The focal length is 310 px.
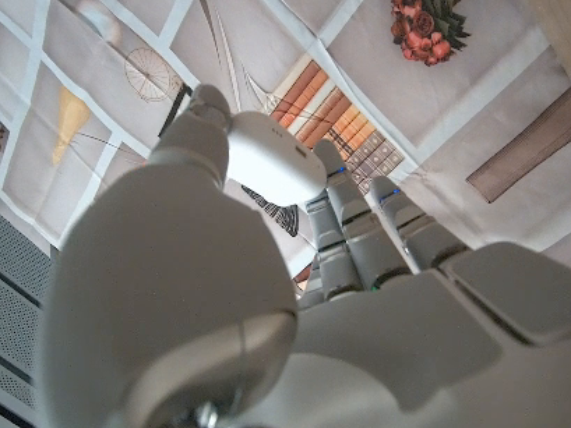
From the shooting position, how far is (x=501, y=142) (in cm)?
38.6

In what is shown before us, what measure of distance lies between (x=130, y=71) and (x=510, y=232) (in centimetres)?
57.9

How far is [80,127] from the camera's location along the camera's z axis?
512mm

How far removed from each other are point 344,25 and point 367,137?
5.04 inches

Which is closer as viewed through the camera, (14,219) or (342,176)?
(342,176)

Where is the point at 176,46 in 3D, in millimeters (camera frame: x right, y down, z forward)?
(-150, -213, 435)

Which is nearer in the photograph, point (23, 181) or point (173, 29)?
point (173, 29)

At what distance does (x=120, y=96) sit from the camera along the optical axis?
47.3 centimetres

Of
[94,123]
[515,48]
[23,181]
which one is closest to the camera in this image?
[515,48]

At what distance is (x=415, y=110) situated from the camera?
1.285ft

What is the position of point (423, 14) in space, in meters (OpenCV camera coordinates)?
(0.158, -0.209, 0.351)

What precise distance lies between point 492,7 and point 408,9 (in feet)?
0.291

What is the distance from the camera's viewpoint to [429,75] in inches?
14.72

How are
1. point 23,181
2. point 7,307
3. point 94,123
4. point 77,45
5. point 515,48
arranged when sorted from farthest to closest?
point 7,307 > point 23,181 > point 94,123 > point 77,45 > point 515,48

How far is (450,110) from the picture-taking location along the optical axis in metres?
0.383

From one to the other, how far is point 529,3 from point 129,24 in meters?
0.483

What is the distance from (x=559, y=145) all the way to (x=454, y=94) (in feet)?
0.477

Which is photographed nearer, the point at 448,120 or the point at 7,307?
the point at 448,120

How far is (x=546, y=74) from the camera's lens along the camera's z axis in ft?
1.153

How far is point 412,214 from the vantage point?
0.453 ft

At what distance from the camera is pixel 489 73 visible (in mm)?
360

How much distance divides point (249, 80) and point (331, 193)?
1.046 feet

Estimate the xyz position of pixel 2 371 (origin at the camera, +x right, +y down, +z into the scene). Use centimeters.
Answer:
(-91.4, 46.9, 103.2)
